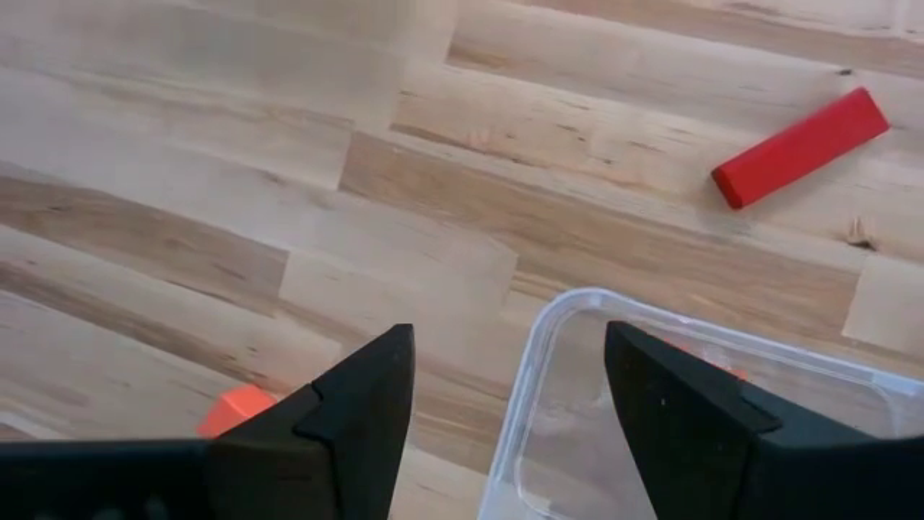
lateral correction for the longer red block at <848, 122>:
right
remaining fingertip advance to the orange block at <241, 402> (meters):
0.128
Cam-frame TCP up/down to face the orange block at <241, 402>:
down
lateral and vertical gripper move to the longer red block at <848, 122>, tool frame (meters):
0.175 right / 0.039 up
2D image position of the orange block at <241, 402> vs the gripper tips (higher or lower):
lower
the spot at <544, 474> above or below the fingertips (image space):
below
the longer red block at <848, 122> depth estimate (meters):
0.229
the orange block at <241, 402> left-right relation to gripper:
left
